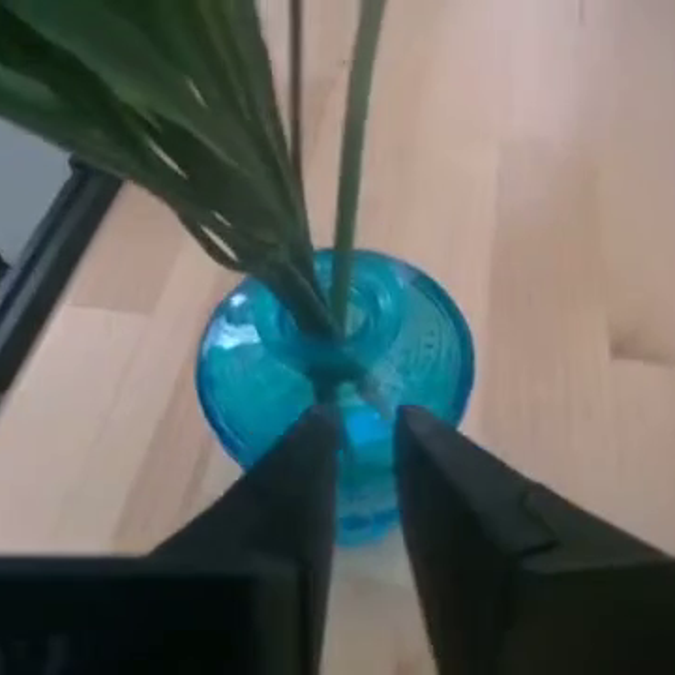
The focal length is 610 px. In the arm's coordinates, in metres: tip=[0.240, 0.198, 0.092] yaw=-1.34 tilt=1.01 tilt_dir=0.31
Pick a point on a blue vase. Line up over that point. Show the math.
Blue vase: pixel (407, 340)
Spot straight below the gripper: (376, 484)
Error right in the image ≈ 0.009 m
Error up in the image ≈ 0.027 m
Image right, in the arm's axes = (cos(yaw), sin(yaw)) = (cos(-1.34), sin(-1.34)) = (0.229, -0.973)
Image up, in the arm's axes = (-sin(yaw), cos(yaw)) = (0.973, 0.229)
Move = error right × image right + error up × image up = 0.009 × (0.229, -0.973) + 0.027 × (0.973, 0.229) = (0.028, -0.003) m
Target = tip + move = (0.240, 0.198) + (0.028, -0.003) = (0.268, 0.195) m
Distance to move = √(0.028² + (-0.003)²) = 0.028 m
Lined up already (within 0.02 m)? 0.028 ≥ 0.02, so no
